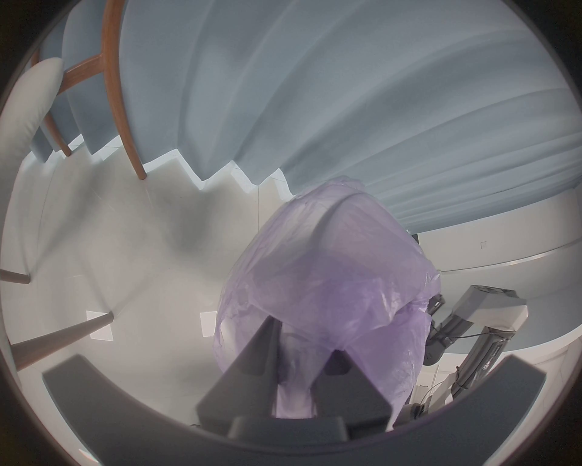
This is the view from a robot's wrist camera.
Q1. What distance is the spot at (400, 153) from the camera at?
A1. 446 mm

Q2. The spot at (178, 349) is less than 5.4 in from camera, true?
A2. no

